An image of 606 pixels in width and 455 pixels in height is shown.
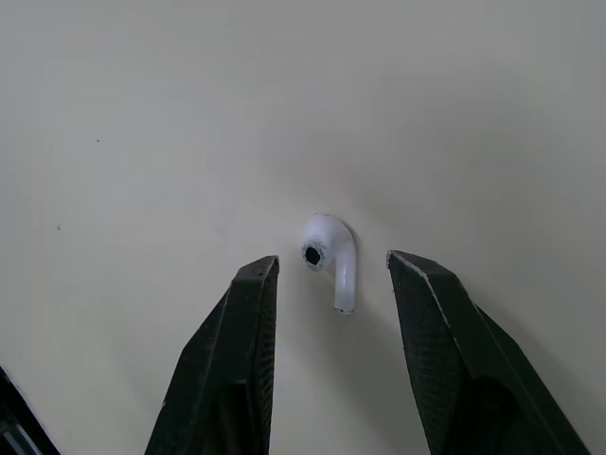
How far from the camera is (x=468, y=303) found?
0.07 meters

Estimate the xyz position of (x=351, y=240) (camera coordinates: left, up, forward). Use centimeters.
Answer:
(-1.4, -0.4, 10.9)

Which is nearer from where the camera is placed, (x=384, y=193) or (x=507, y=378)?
(x=507, y=378)

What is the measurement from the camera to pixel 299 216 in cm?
11.5

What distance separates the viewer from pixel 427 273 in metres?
0.08

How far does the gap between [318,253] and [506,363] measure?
0.189 ft

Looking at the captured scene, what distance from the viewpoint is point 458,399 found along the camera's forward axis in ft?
0.20

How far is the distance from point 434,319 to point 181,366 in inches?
1.85

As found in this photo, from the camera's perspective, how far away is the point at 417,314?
7.9 centimetres

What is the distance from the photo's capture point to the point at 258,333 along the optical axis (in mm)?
68

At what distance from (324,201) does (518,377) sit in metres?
0.07

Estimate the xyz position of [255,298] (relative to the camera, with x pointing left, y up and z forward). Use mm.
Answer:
(10, -14, 73)

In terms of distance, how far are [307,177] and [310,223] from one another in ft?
0.05

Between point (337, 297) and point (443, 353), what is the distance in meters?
0.05

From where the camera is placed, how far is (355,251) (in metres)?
0.11

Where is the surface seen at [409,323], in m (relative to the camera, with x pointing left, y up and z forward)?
(-0.024, -0.022, 0.084)

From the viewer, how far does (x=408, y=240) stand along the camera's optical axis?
104 mm

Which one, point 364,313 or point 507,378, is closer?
point 507,378

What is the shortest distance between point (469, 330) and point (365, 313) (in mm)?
48

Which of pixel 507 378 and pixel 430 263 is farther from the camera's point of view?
pixel 430 263

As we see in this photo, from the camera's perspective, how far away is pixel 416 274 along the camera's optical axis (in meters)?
0.08
